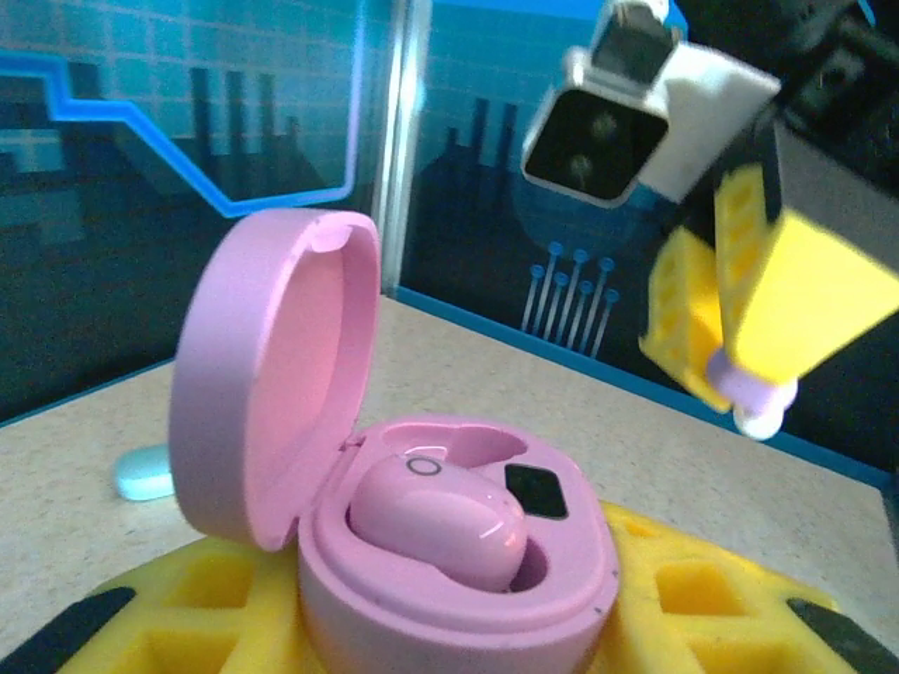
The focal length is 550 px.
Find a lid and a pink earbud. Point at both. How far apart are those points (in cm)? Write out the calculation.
Lid: at (306, 364), depth ≈ 8.2 cm
Pink earbud: at (429, 511), depth ≈ 6.0 cm
Offset across the image ≈ 2.4 cm
Depth offset = 8.2 − 6.0 = 2.2 cm
Distance = √(offset across the image² + depth offset²) = √(2.4² + 2.2²) = 3.3 cm
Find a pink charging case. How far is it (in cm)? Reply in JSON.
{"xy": [270, 457], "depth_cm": 6.7}
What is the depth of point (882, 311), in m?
0.123
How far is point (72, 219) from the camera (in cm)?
48.7
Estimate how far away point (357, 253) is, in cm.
8.5
